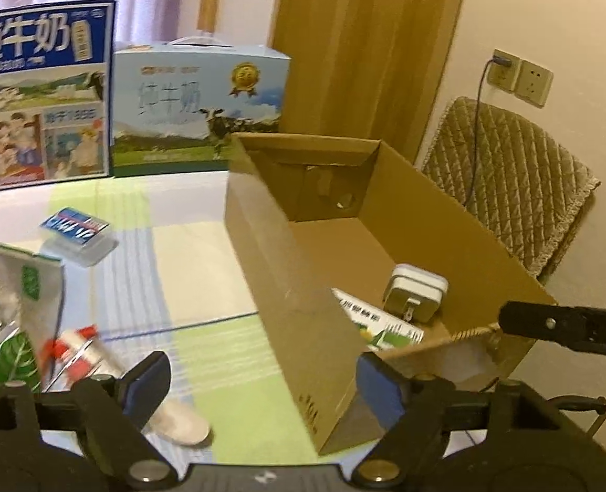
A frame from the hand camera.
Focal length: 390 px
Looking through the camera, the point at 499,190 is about 78.8 centimeters away.
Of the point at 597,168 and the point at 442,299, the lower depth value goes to the point at 442,299.
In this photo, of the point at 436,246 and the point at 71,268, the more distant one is the point at 436,246.
